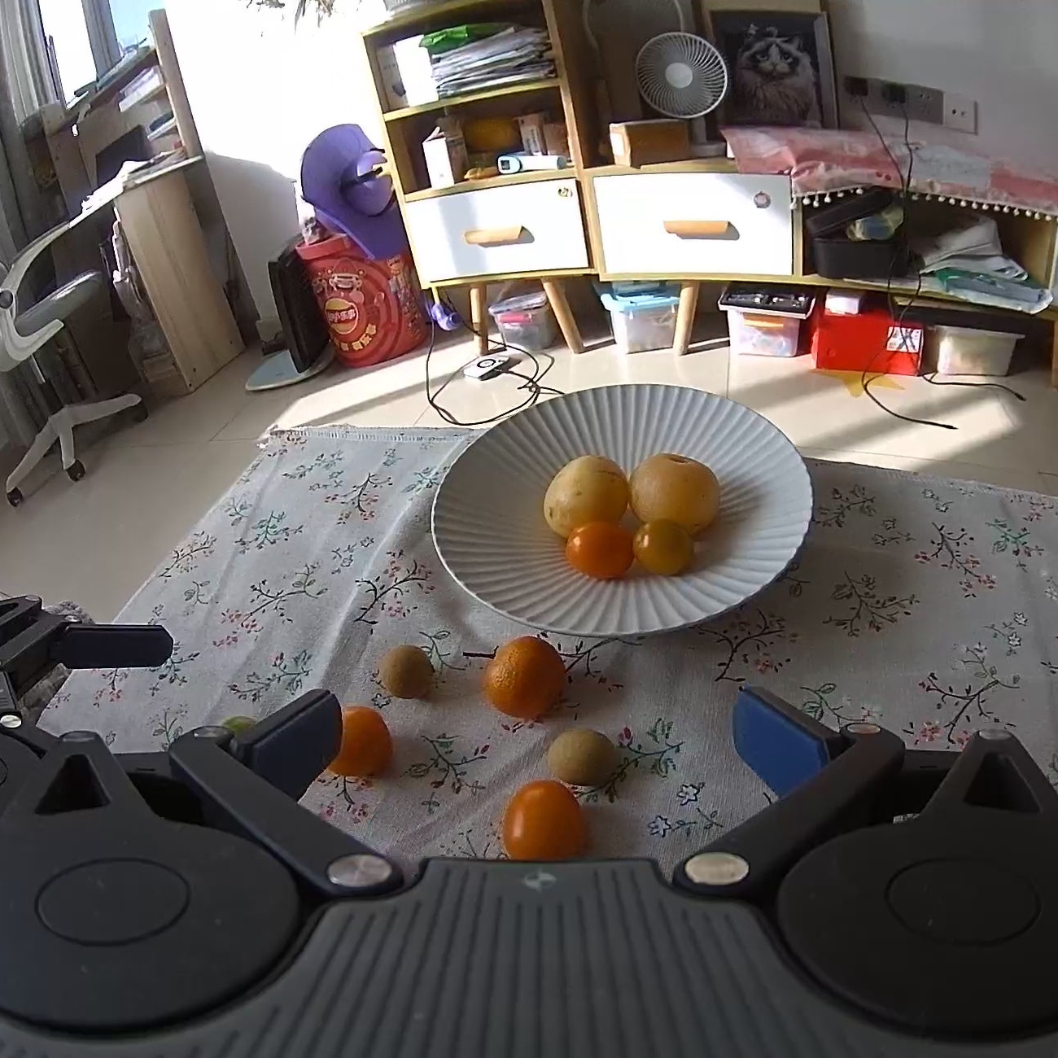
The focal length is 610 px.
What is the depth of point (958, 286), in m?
0.82
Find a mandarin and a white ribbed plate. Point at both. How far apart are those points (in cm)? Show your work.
Mandarin: pixel (524, 675), depth ≈ 25.8 cm
White ribbed plate: pixel (478, 521), depth ≈ 34.2 cm
Offset in the image plane ≈ 7.6 cm
Depth offset = 34.2 − 25.8 = 8.4 cm
Straight-line distance = √(offset in the image plane² + depth offset²) = √(7.6² + 8.4²) = 11.3 cm
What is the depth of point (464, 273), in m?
1.15
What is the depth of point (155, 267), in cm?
136.9
